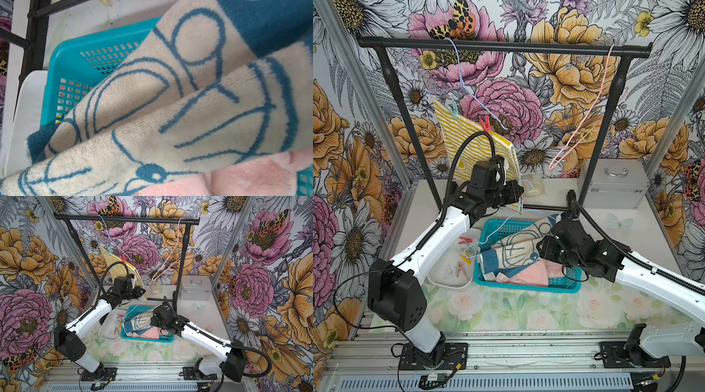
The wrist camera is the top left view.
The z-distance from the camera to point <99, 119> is 211 mm.
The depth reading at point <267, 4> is 151 mm.
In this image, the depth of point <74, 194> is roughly 149 mm.
